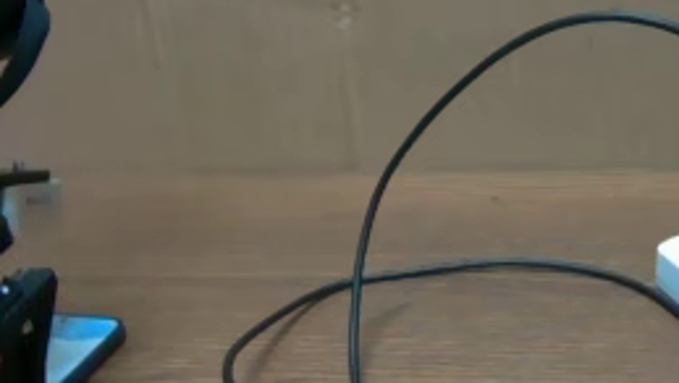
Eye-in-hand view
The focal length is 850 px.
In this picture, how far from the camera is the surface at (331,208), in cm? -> 60.3 centimeters
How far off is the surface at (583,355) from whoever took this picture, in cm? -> 40.7 centimeters
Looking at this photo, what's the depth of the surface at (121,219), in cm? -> 63.5 centimeters
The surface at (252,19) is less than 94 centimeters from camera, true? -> yes
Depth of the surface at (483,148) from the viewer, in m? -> 0.626 meters
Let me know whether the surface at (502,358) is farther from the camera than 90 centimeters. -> no
